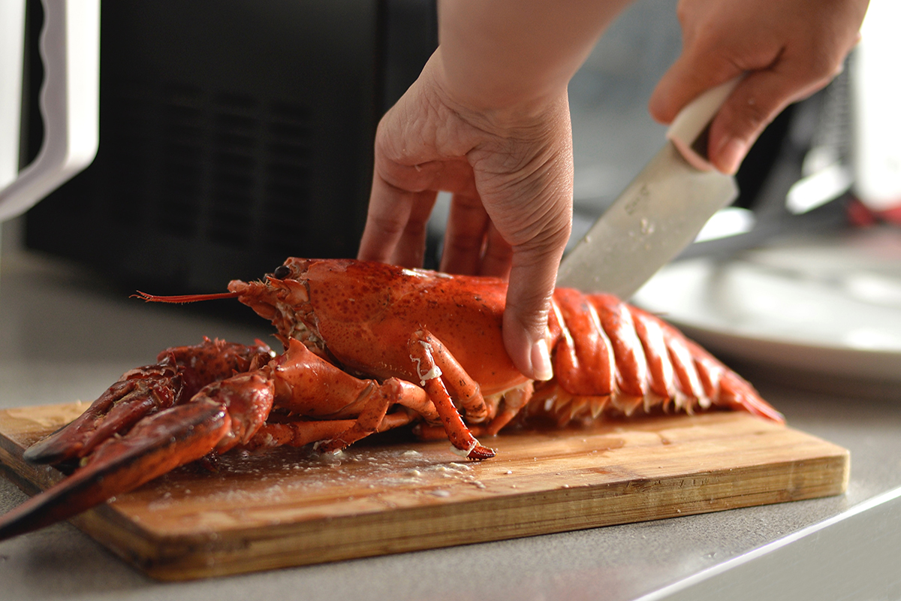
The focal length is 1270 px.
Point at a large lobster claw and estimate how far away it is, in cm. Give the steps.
Location: (147, 396)
Edge pixels: (26, 459), (258, 342)
Apparent span = sqrt((258 - 26)^2 + (459 - 342)^2) = 260 px
True span ≈ 12.0 cm
Distance = focal length * true span / apparent span = 1270 * 12.0 / 260 = 58.6 cm
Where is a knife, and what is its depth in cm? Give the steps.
Location: (654, 208)
Edge pixels: (591, 291), (739, 77)
Apparent span = sqrt((739 - 591)^2 + (291 - 77)^2) = 260 px
True span ≈ 15.4 cm
Distance = focal length * true span / apparent span = 1270 * 15.4 / 260 = 75.2 cm
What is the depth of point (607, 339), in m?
0.714
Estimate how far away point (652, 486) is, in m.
0.602
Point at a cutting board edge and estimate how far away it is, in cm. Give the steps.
Location: (401, 542)
Edge pixels: (98, 542), (844, 482)
Apparent span = sqrt((844 - 98)^2 + (542 - 482)^2) = 748 px
True span ≈ 31.5 cm
Distance = focal length * true span / apparent span = 1270 * 31.5 / 748 = 53.5 cm
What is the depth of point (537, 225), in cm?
60.4
